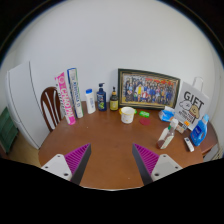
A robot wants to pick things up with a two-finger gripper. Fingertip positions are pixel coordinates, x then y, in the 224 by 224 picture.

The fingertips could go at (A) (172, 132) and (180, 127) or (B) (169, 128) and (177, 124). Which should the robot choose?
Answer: B

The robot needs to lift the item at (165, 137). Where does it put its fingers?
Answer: [[169, 122], [175, 129]]

